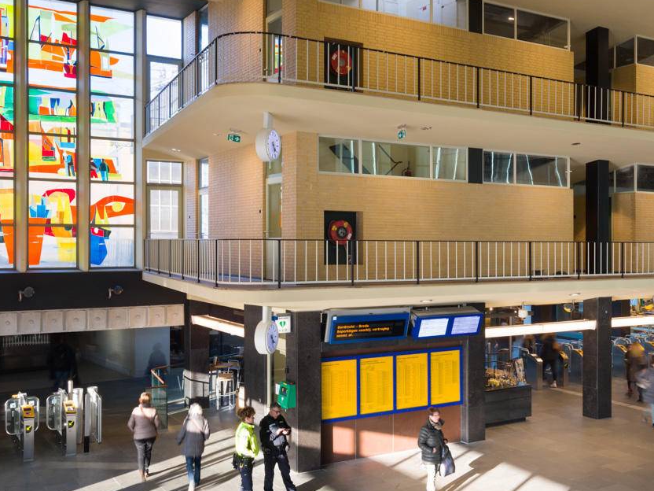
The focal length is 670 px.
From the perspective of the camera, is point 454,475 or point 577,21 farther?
point 577,21

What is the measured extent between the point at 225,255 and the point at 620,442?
900cm

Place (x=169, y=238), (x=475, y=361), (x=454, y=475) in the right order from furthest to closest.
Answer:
(x=169, y=238) > (x=475, y=361) > (x=454, y=475)

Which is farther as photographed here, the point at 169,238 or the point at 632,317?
the point at 169,238

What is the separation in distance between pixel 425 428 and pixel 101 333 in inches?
620

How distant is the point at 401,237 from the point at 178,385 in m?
8.49

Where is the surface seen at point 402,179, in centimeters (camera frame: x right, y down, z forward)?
(148, -129, 1306)

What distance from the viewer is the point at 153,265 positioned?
59.7ft

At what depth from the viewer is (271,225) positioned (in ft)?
43.7

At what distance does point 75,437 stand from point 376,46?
360 inches

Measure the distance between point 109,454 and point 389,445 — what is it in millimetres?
5186

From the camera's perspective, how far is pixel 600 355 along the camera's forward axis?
1490cm

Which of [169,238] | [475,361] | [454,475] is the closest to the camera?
[454,475]

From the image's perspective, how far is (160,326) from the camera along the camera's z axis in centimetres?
1958

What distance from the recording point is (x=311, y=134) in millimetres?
12198

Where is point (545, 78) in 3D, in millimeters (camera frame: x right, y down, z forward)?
(4367, -3335, 12931)

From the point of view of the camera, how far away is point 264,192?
13.5 metres

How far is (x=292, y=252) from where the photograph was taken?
12063 mm

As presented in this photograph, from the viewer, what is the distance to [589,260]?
1492 cm

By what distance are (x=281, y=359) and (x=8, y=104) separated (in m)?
10.5

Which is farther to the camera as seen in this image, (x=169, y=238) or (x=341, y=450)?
(x=169, y=238)

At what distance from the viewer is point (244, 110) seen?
11.2 metres

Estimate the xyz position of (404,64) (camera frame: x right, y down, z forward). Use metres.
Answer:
(1.50, -3.47, 12.73)
